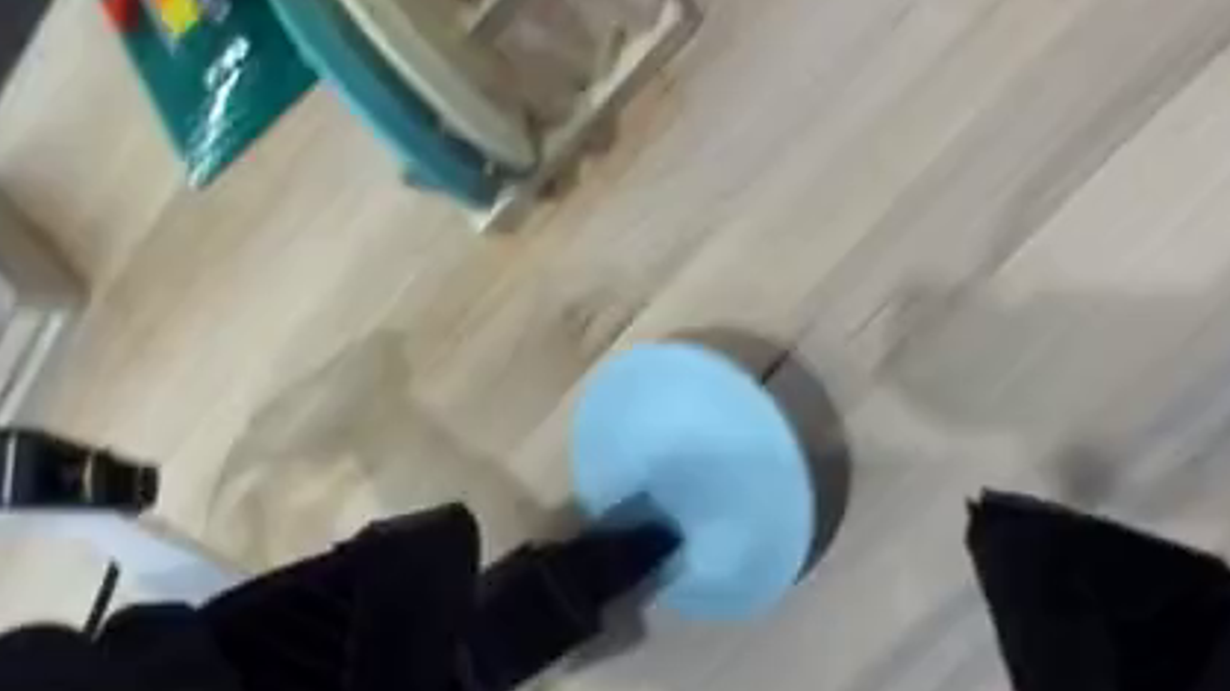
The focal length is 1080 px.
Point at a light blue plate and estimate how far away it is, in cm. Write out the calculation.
Position in the image: (687, 445)
Edge pixels: (606, 362), (784, 589)
Apparent size = √((784 − 606)² + (589 − 362)²) = 288 px
Actual size ≈ 11.4 cm
Distance from the camera = focal length × actual size / apparent size = 1080 × 11.4 / 288 = 42.8 cm
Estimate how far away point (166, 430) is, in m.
0.555
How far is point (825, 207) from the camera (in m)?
0.416
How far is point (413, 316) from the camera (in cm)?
49.2
